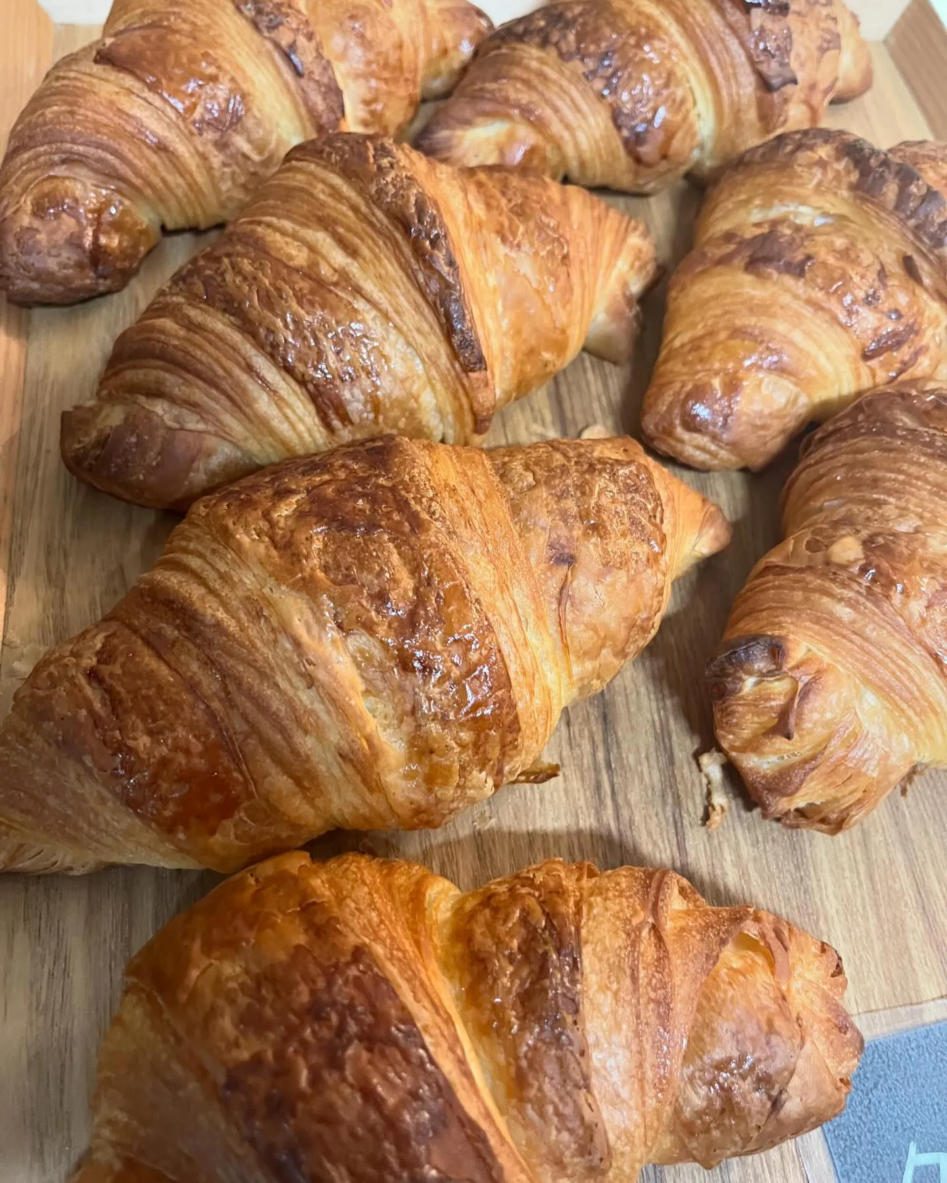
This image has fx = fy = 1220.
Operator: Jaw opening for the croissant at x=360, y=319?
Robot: That'd be about 2.9 inches.
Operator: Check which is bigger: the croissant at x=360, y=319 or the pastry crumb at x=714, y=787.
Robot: I'd go with the croissant.
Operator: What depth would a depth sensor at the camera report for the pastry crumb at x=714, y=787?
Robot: The pastry crumb at x=714, y=787 sits about 11.9 inches away.
